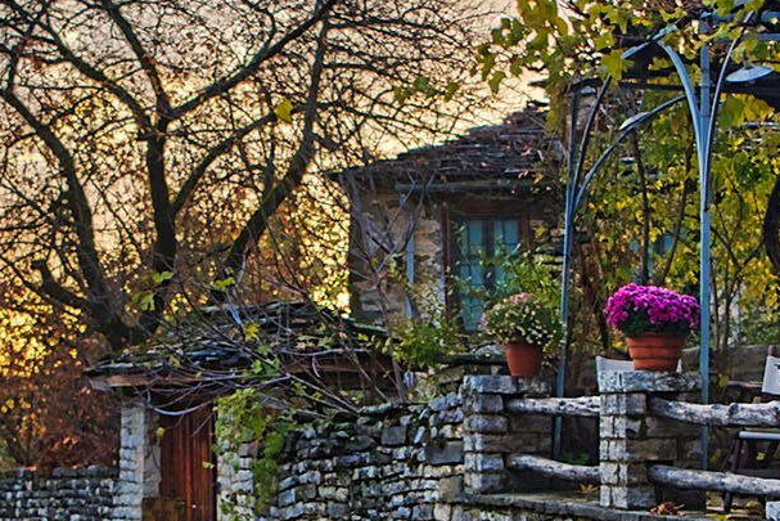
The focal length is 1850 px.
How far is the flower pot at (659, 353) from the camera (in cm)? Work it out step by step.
Edge pixels: (625, 337), (686, 337)
Actual size ~ 36.7 cm
Size in the image = 686 - 625 = 61 px
Depth = focal length * actual size / size in the image = 1850 * 36.7 / 61 = 1113.0 cm
